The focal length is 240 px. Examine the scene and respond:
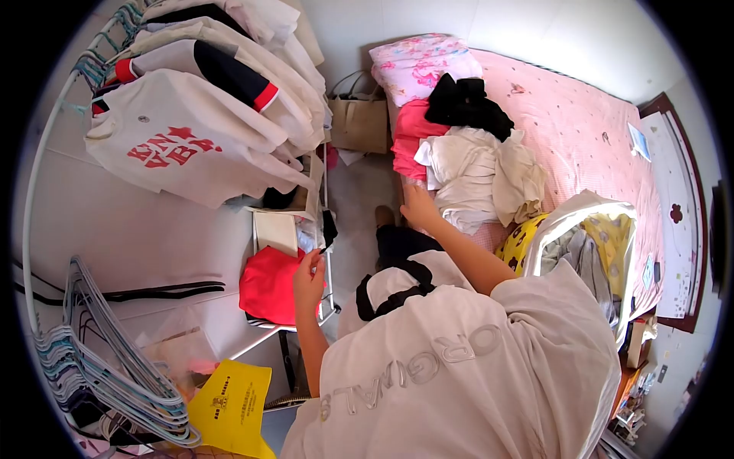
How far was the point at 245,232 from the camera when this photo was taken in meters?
1.028

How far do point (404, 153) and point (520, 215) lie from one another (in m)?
0.453

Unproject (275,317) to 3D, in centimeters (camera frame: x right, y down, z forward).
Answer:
(-38.6, 32.2, 87.3)

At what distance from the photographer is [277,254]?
1.007 meters

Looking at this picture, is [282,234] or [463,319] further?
[282,234]

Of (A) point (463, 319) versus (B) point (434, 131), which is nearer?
(A) point (463, 319)

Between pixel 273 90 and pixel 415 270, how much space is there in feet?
1.374

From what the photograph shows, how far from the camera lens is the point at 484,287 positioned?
36.8 cm

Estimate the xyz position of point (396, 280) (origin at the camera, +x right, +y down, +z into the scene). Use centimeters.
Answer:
(4.9, 7.4, 42.2)

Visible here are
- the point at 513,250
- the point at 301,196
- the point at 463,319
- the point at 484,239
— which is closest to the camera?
the point at 463,319

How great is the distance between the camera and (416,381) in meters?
0.177

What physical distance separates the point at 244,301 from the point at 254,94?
872 mm

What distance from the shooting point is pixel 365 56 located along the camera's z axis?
866mm

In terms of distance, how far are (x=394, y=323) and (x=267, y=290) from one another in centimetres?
79.9

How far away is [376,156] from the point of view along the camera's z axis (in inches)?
53.71

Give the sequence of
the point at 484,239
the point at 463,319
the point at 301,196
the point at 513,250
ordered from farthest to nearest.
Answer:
the point at 301,196, the point at 484,239, the point at 513,250, the point at 463,319

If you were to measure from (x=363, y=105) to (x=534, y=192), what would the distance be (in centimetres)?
92.1

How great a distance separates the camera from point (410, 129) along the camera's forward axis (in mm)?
763

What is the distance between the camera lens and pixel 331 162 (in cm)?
130.7

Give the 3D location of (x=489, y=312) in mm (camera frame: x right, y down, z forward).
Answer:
(125, 75, 211)

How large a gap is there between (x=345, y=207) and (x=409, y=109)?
71.3cm

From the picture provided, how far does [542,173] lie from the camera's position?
62.3cm
